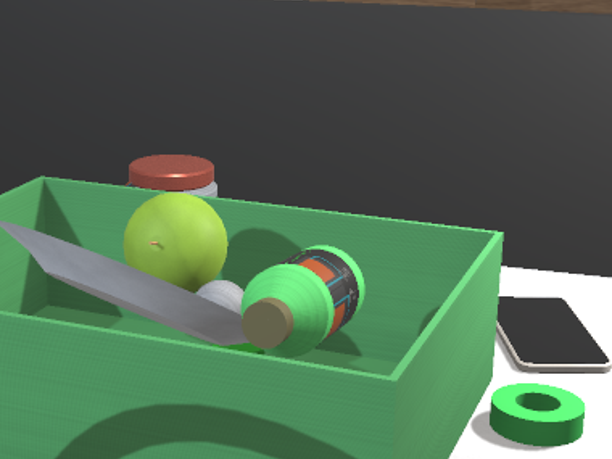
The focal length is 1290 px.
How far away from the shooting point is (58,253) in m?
0.865

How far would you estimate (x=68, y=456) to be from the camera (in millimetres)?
804

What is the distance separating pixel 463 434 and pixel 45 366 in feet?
1.016

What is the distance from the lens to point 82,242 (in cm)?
110.6

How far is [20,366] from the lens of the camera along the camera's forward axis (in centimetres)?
79.8

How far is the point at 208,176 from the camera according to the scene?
1.097 m

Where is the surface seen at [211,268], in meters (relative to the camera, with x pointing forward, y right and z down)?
(0.954, -0.070, 0.029)

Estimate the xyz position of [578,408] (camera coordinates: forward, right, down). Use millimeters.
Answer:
(929, 192, 126)

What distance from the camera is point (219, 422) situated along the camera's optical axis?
2.492 feet

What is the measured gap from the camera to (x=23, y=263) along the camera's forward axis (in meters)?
1.087

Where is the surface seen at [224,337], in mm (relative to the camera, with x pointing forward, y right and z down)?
(907, -57, 76)

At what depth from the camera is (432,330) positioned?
787mm

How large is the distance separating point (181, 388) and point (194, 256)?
19.4 cm

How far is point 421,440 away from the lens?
2.611 ft
